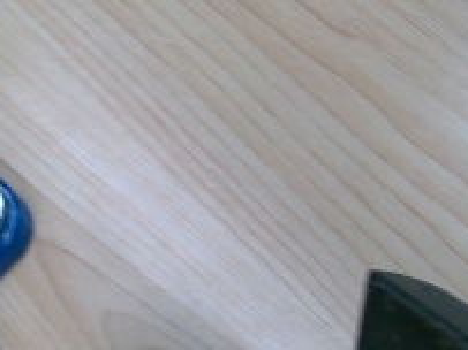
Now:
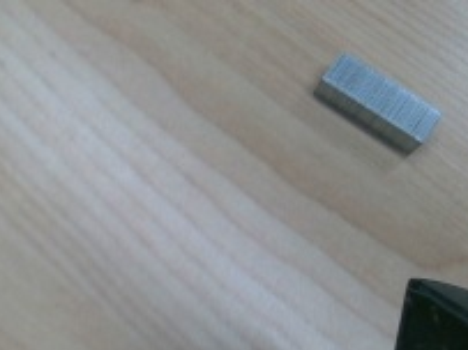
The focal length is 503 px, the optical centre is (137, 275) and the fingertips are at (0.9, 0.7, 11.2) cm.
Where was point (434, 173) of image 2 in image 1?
out of view
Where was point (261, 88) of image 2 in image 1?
out of view
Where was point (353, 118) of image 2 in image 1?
out of view
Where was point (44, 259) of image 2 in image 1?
[274, 277]
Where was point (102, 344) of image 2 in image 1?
out of view
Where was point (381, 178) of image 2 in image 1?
out of view
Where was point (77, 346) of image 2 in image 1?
out of view
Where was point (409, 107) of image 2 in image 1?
out of view
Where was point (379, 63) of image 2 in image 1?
out of view
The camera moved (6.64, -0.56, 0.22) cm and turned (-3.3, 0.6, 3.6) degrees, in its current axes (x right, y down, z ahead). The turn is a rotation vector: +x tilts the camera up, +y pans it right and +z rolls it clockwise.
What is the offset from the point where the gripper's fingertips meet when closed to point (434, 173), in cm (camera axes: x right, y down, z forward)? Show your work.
In image 1: out of view, so can't triangulate
Depth by eye ≈ 15.2 cm
Right of the camera = (x - centre x) · depth / focal length = (434 - 137) · 15.2 / 503 = 9.0 cm
Down from the camera = (y - centre y) · depth / focal length = (173 - 275) · 15.2 / 503 = -3.1 cm
From the fingertips = (right, down, depth) - fingertips = (9.0, -3.1, 15.2) - (0.9, 0.7, 11.2) = (8.1, -3.8, 4.0) cm
Between the fingers? no
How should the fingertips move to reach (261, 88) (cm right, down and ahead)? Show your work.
In image 1: out of view, so can't triangulate
Depth by eye ≈ 16.0 cm
Right of the camera = (x - centre x) · depth / focal length = (261 - 137) · 16.0 / 503 = 3.9 cm
Down from the camera = (y - centre y) · depth / focal length = (88 - 275) · 16.0 / 503 = -5.9 cm
From the fingertips = (right, down, depth) - fingertips = (3.9, -5.9, 16.0) - (0.9, 0.7, 11.2) = (3.0, -6.6, 4.8) cm
Between the fingers? no
